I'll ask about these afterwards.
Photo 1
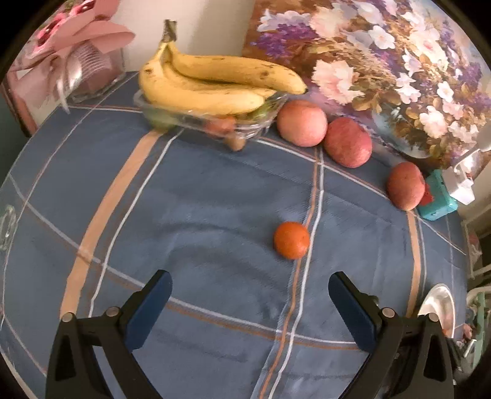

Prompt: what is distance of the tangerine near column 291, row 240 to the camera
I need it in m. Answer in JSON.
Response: {"answer_m": 0.171}

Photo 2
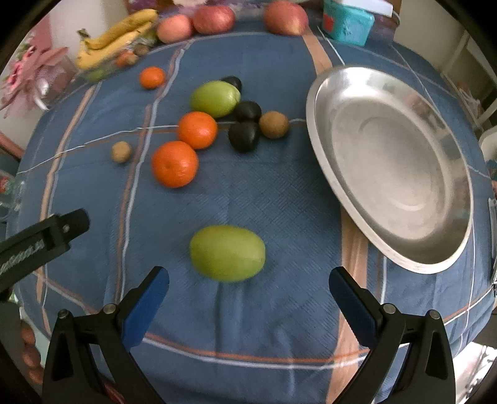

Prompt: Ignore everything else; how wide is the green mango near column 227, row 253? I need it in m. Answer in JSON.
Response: {"answer_m": 0.052}

